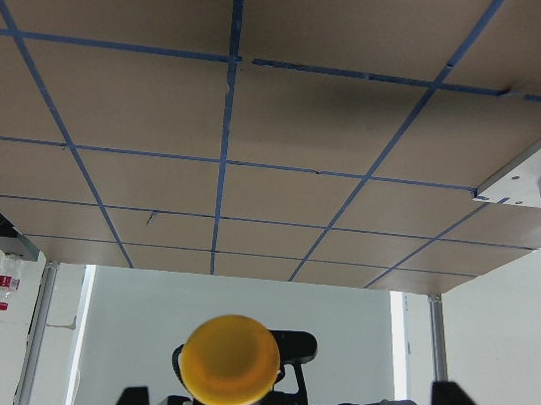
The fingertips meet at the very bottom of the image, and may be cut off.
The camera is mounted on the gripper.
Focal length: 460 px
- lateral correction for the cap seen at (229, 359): Left.
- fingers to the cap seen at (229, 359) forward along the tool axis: 2.4 centimeters.
